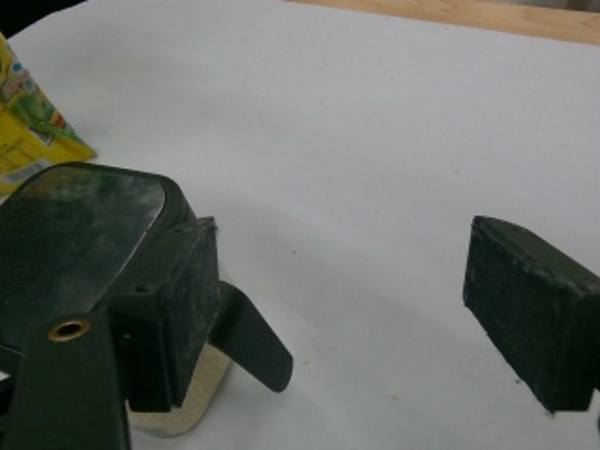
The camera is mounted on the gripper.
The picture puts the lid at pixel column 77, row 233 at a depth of 13.4 centimetres.
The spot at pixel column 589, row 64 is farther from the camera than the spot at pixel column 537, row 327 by 19.4 centimetres.
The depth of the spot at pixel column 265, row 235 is 23.3 centimetres.
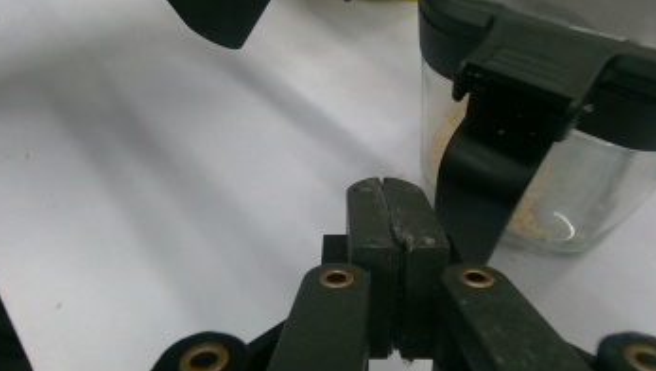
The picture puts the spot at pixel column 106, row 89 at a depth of 23.8 centimetres.
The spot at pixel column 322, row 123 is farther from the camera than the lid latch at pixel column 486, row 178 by 10.8 centimetres.
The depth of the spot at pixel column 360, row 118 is 19.1 centimetres.
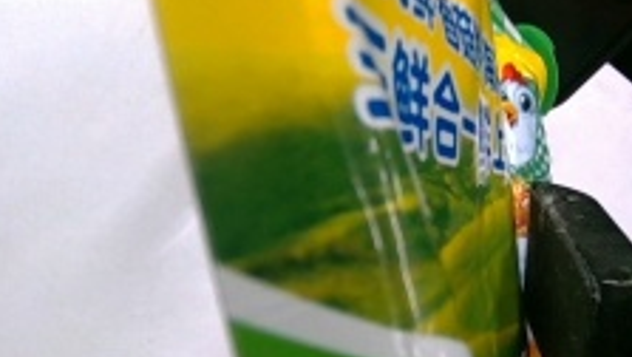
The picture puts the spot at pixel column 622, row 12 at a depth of 19.6 centimetres.
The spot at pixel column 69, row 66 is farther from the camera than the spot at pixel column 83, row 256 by 4.1 centimetres.
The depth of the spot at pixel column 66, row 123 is 27.4 centimetres.
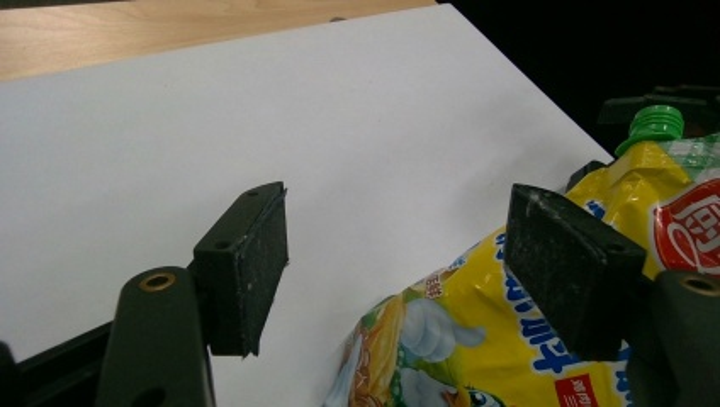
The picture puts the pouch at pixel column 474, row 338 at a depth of 14.8 centimetres.
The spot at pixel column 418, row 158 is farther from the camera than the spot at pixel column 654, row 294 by 28.1 centimetres.
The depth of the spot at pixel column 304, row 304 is 22.8 centimetres.
